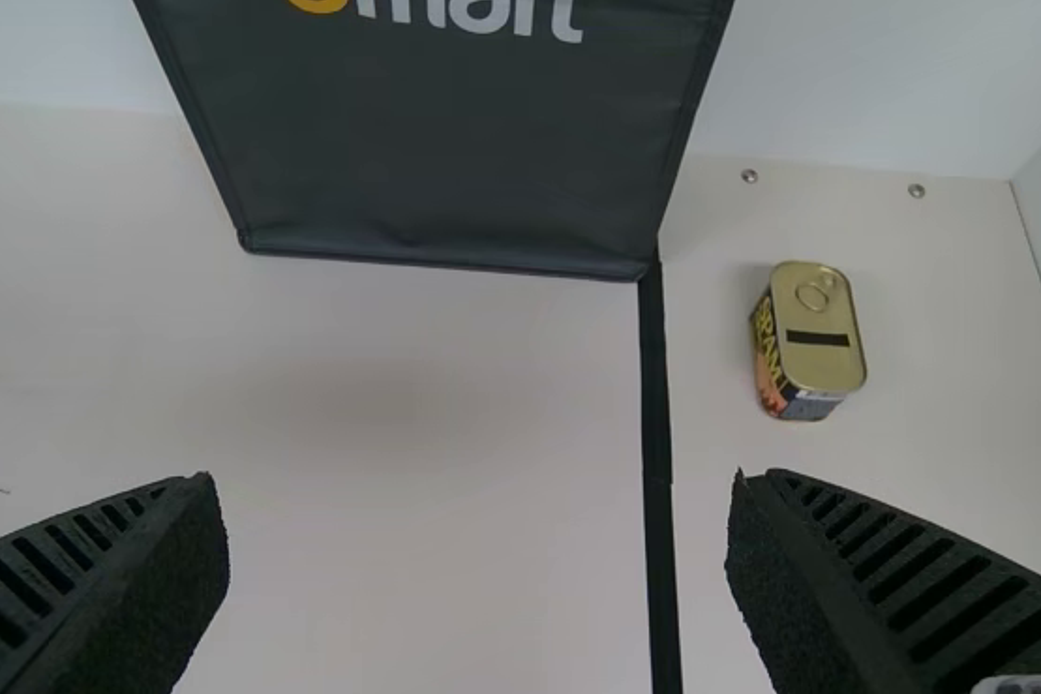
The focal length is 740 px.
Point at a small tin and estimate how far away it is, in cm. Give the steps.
Pixel: (811, 362)
Endpoints: (802, 262), (814, 419)
Size in pixels = sqrt((814 - 802)^2 + (419 - 262)^2) = 157 px
Actual size ≈ 10.7 cm
Distance = focal length * actual size / size in pixels = 740 * 10.7 / 157 = 50.4 cm
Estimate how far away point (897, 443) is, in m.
0.50
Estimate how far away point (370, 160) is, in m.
0.45
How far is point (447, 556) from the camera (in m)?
0.44
